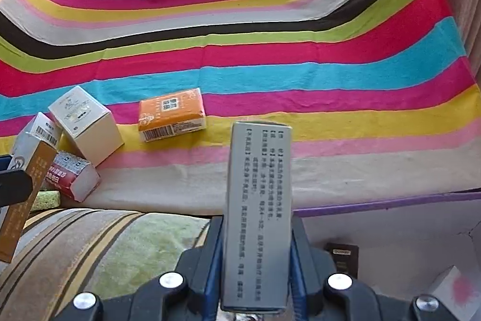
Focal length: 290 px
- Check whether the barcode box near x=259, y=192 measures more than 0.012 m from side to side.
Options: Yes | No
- Yes
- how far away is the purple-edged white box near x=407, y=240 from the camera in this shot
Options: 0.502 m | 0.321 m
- 0.321 m
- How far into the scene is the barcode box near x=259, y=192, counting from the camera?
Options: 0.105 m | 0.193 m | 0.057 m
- 0.105 m
